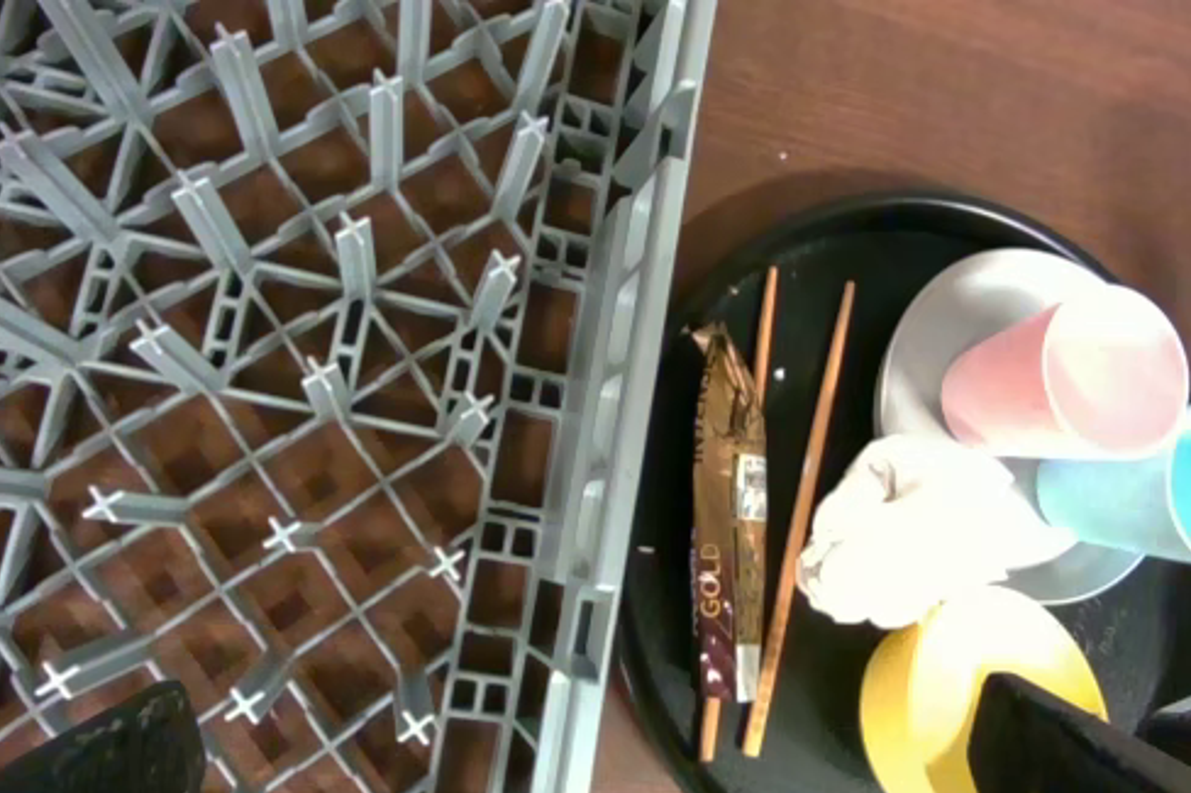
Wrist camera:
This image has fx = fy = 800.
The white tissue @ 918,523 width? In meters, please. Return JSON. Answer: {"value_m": 0.079}
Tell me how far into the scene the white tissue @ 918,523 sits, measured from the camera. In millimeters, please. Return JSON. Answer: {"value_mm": 353}
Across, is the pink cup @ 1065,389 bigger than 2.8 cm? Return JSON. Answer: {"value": true}
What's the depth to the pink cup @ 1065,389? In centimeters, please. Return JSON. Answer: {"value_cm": 33.5}
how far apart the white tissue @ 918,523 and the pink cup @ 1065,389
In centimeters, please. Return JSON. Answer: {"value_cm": 8.3}
